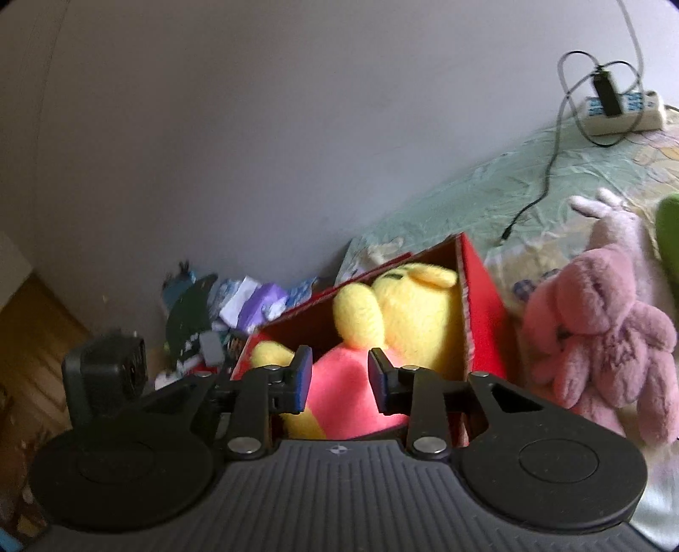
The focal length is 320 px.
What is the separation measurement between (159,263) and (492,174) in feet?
3.571

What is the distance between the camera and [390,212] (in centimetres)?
69.7

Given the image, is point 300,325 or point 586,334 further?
point 300,325

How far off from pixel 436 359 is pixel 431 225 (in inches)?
16.13

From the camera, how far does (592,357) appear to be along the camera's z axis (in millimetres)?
145

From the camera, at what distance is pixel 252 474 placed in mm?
47

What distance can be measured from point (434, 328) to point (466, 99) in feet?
1.661

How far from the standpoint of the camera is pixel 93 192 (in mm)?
892

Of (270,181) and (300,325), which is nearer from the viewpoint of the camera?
(300,325)

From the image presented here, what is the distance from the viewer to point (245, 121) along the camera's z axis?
622 mm

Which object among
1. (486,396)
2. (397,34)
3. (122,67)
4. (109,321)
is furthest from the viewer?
(109,321)

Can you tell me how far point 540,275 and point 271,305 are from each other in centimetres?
59.2

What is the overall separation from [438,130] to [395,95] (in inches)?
4.25

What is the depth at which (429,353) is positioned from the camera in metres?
0.180

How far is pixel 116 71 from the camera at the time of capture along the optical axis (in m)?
0.565

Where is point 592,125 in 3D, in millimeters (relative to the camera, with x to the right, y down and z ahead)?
(407, -243, 346)

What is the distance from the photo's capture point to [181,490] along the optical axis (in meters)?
0.039

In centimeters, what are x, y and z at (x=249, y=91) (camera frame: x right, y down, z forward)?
(-19.6, -39.2, 57.2)

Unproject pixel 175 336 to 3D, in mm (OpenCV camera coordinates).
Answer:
(-459, 170, 775)

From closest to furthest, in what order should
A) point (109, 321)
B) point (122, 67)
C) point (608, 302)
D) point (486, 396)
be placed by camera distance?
point (486, 396)
point (608, 302)
point (122, 67)
point (109, 321)

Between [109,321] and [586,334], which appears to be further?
[109,321]

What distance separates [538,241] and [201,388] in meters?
0.390

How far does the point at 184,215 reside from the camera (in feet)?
2.782
